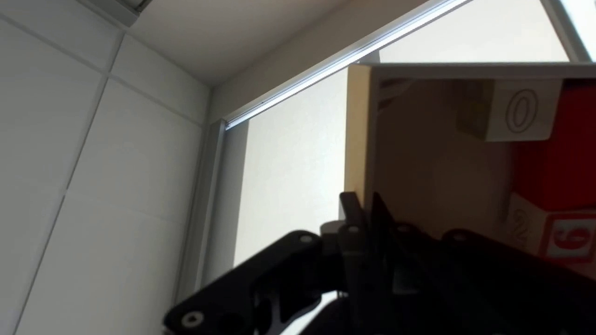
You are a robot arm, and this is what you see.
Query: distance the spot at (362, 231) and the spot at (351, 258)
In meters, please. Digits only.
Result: 0.025
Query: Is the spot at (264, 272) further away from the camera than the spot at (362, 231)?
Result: No
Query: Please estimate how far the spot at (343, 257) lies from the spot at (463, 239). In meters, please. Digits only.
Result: 0.046
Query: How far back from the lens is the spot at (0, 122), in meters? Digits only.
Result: 0.944
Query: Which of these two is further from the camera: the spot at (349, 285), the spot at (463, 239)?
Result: spot at (463, 239)
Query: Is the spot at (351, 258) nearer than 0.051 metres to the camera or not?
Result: No
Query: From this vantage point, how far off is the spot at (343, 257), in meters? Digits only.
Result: 0.102
